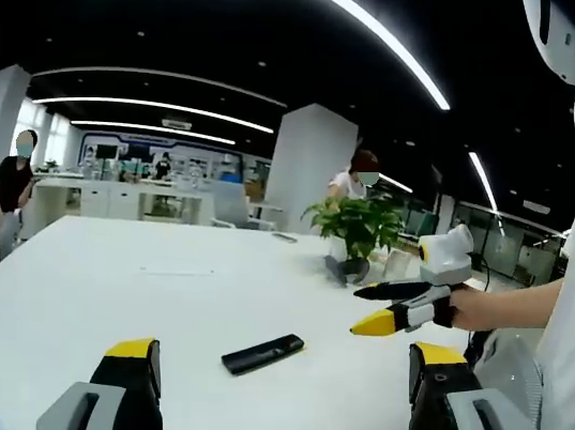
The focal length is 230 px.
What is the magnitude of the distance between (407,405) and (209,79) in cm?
379.6

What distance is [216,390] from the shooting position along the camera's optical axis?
220mm

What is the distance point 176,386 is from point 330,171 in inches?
128.86

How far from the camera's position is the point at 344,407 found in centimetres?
22.3

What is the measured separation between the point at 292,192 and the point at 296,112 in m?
1.35

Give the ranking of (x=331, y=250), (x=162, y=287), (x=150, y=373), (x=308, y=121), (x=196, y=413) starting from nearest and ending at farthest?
(x=150, y=373) < (x=196, y=413) < (x=162, y=287) < (x=331, y=250) < (x=308, y=121)

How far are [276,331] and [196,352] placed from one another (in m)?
0.17

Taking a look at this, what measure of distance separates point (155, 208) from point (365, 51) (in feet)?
13.28

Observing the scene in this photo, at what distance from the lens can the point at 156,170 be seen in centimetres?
405.6

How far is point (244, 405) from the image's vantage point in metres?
0.21

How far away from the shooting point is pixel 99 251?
0.50m

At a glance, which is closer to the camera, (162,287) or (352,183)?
(162,287)

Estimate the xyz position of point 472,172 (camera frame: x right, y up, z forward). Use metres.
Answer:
(3.689, 0.927, 3.352)

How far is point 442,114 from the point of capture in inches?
92.54

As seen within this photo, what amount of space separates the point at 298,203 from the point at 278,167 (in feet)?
2.76

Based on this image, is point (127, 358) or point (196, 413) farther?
point (196, 413)

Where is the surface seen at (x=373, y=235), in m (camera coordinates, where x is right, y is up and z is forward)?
(0.300, -0.070, 0.752)

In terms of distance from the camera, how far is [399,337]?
1.391 ft

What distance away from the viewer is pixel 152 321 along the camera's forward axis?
31.9 centimetres

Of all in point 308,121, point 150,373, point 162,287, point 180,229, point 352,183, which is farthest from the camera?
point 308,121

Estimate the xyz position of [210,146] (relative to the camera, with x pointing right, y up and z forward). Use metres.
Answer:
(-1.671, 1.524, 4.587)

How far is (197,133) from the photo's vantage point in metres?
4.44
